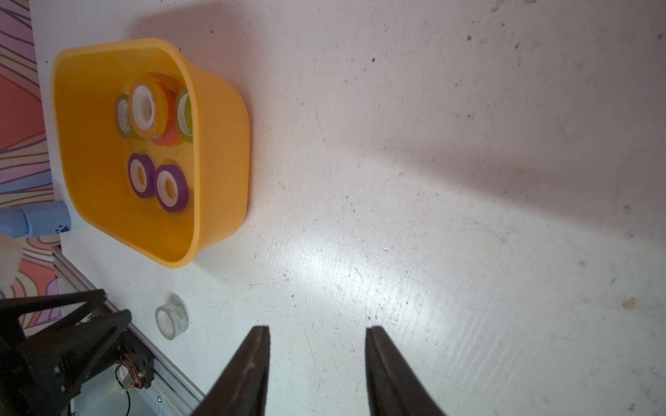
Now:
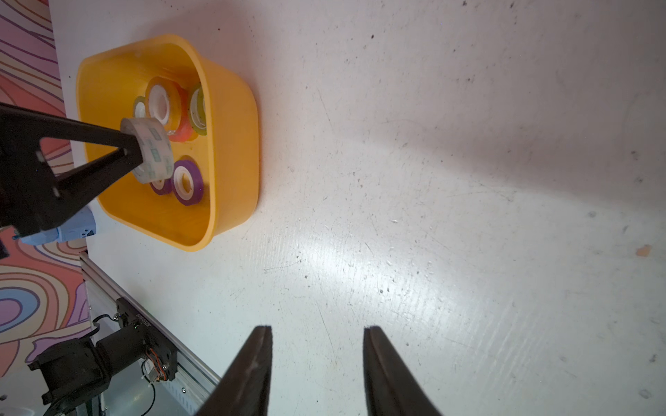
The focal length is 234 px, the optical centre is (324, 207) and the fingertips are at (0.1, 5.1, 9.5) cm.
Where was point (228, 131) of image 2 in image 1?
[216, 143]
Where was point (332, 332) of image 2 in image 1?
[316, 354]
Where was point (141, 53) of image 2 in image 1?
[125, 52]
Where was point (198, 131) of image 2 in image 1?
[185, 138]
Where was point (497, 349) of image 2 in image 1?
[482, 385]
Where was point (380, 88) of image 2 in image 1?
[378, 113]
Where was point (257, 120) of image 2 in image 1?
[249, 131]
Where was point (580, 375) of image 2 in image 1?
out of view
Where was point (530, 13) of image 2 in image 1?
[535, 57]
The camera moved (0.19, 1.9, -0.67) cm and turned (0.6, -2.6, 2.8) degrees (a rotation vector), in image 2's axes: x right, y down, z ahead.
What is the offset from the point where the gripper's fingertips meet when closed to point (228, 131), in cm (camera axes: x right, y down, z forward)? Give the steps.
In image 1: (216, 143)
Lens distortion: small
Without the rotation = (216, 143) rotated by (-0.6, 2.6, -2.8) degrees = (226, 152)
Parallax in y = 152 - 131 = 21 px
Pixels from centre = 152 - 207 = -55 px
Depth = (focal length · move down - pixels from centre · move ahead) / parallax = (234 · 1.9 - (-55) · (-0.67)) / 21 = (444.6 - 36.85) / 21 = 407.75 / 21 = 19.4 cm
Right of the camera ≈ -7.9 cm
Down from the camera ≈ -5.9 cm
From the fingertips = (right, down, depth) - fingertips = (-7.9, -5.9, 19.4) - (0.1, 5.1, 9.5) = (-8.0, -11.0, 9.9) cm
Is that point where the fingertips would close? no
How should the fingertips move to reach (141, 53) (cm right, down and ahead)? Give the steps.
In image 1: (125, 52)
Lens distortion: small
Without the rotation = (125, 52) rotated by (-0.6, 2.6, -2.8) degrees = (137, 70)
Parallax in y = 70 - 53 = 17 px
Pixels from centre = 70 - 207 = -137 px
Depth = (focal length · move down - pixels from centre · move ahead) / parallax = (234 · 1.9 - (-137) · (-0.67)) / 17 = (444.6 - 91.79) / 17 = 352.81 / 17 = 20.8 cm
Right of the camera ≈ -16.3 cm
Down from the camera ≈ -12.9 cm
From the fingertips = (right, down, depth) - fingertips = (-16.3, -12.9, 20.8) - (0.1, 5.1, 9.5) = (-16.4, -18.0, 11.3) cm
Is that point where the fingertips would close? no
